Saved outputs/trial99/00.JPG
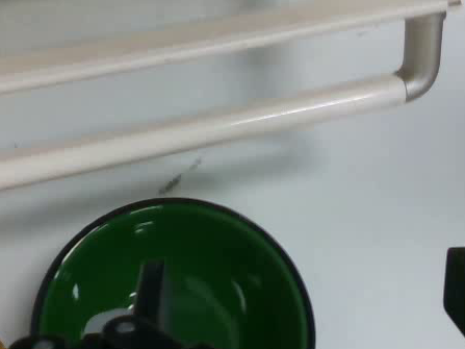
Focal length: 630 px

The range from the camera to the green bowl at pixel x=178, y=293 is 38.7 centimeters.
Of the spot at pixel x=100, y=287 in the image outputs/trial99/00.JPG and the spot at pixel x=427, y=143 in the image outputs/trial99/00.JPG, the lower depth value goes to the spot at pixel x=100, y=287 in the image outputs/trial99/00.JPG.
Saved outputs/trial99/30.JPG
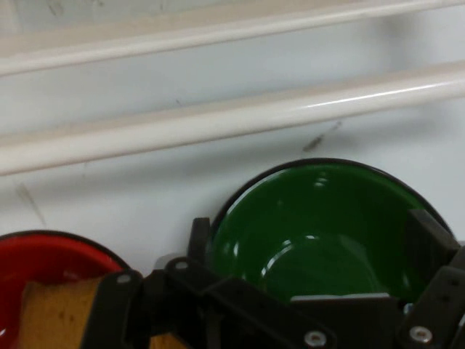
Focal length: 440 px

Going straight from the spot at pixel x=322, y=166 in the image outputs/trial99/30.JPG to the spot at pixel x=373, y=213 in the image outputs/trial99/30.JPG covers 4.7 centimeters.
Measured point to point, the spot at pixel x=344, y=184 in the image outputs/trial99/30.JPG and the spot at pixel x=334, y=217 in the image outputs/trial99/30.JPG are 2.6 centimeters apart.
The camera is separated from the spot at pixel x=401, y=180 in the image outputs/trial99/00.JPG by 46.0 centimeters.
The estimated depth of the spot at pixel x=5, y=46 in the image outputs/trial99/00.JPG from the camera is 42.7 centimeters.
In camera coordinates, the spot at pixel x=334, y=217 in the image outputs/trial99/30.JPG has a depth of 28.3 centimeters.
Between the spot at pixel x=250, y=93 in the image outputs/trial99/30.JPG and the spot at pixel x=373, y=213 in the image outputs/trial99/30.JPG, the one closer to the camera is the spot at pixel x=373, y=213 in the image outputs/trial99/30.JPG.
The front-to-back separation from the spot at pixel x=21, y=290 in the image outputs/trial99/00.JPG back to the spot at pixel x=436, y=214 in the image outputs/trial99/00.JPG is 7.3 centimeters.
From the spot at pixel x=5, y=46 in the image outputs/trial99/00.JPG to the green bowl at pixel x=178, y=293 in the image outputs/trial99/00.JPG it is 20.6 centimeters.
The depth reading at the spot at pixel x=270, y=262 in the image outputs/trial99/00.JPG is 38.0 centimeters.
